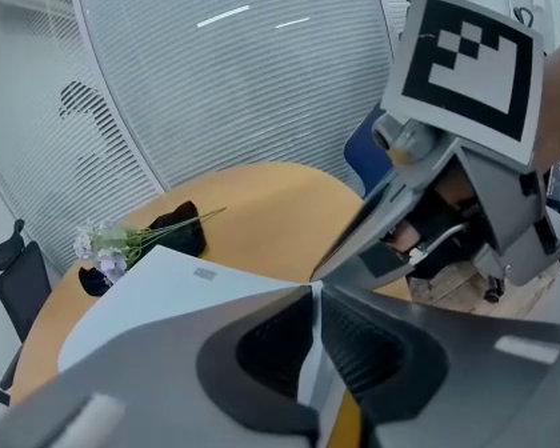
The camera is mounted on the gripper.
- straight-line distance the surface at x=358, y=96 to the surface at x=294, y=300: 85 cm
- nearer the camera, the surface at x=350, y=212 or the surface at x=294, y=300: The surface at x=294, y=300
- direct distance the surface at x=236, y=267–the surface at x=295, y=67: 69 cm
- closest between the surface at x=282, y=48 and the surface at x=163, y=140: The surface at x=282, y=48
- lens-to-surface at x=236, y=267 distance: 31 cm
